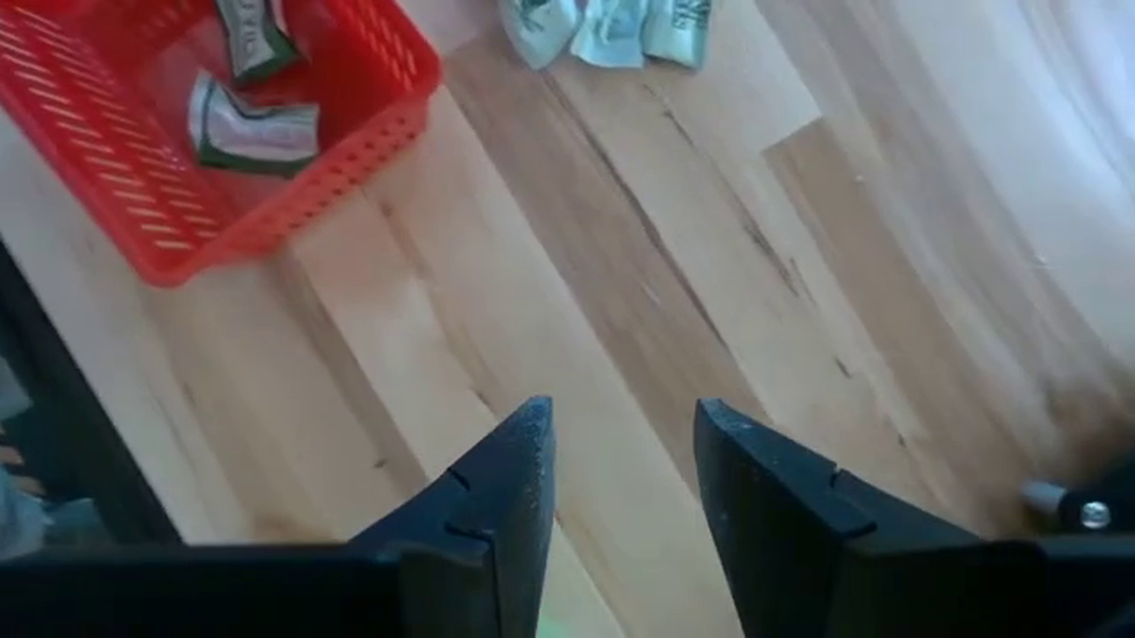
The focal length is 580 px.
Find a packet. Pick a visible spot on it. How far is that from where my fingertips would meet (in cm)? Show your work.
Where the fingertips would meet: pixel (633, 418), depth ~ 10.9 cm
Packet: pixel (261, 46), depth ~ 21.9 cm
Forward = object depth - fingertip depth = 21.9 - 10.9 = 11.0 cm
Right of the fingertips ~ -13.2 cm
Down from the fingertips ~ -12.4 cm
Distance = sqrt(forward**2 + right**2 + down**2) = sqrt(11.0**2 + (-13.2)**2 + (-12.4)**2) = 21.2 cm
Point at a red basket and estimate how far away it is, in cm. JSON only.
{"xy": [103, 59], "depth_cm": 22.4}
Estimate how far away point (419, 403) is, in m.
0.23
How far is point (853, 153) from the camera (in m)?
0.24
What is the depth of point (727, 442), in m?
0.09
